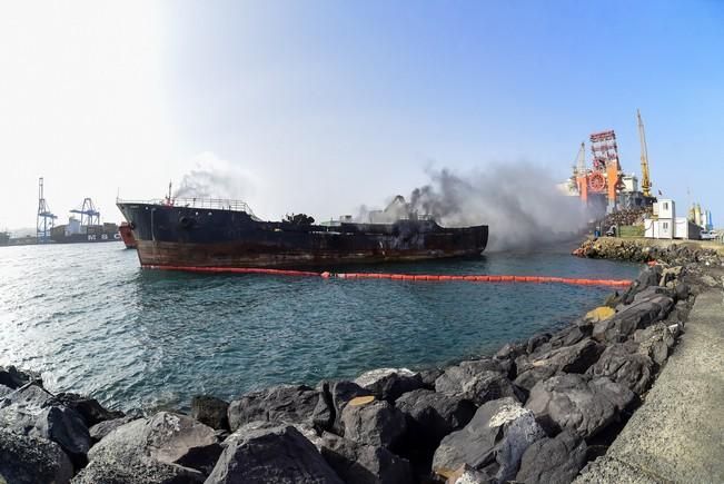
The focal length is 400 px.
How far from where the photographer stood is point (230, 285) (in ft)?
79.0

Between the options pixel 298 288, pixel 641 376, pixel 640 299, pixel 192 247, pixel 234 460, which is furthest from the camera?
pixel 192 247

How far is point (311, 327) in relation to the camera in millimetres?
14609

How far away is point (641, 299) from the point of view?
496 inches

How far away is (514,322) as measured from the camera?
15180 mm

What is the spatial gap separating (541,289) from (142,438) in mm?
20879

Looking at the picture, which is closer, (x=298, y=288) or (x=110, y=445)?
(x=110, y=445)

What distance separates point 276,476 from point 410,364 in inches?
298

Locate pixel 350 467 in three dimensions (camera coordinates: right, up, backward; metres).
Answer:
(-0.12, -2.49, -4.44)

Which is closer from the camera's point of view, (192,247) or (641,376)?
(641,376)

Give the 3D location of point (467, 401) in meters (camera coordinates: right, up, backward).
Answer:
(1.66, -2.50, -6.34)

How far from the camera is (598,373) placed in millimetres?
7297

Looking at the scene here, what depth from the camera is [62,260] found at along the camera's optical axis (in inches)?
1886

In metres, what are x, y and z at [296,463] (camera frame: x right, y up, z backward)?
(-0.64, -2.15, -3.92)

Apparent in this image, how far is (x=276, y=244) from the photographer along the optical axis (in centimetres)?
3120

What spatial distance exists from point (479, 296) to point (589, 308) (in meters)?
4.80

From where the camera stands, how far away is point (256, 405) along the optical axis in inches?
267

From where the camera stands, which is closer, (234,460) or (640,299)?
(234,460)

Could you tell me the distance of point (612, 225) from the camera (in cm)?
5500

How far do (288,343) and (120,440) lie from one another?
7.58 meters

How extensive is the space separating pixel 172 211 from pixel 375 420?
27.9 meters

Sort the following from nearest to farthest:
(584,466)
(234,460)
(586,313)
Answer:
(234,460) < (584,466) < (586,313)

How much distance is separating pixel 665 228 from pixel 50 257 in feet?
241
